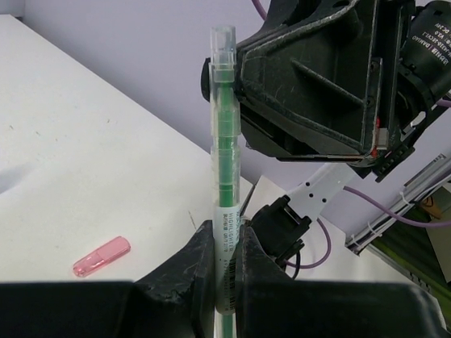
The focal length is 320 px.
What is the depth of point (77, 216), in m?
0.464
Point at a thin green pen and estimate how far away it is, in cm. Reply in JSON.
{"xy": [225, 145], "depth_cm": 10.2}
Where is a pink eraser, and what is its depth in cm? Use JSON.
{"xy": [102, 256], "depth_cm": 43.1}
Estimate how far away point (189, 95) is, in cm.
75.4
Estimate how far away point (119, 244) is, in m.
0.458
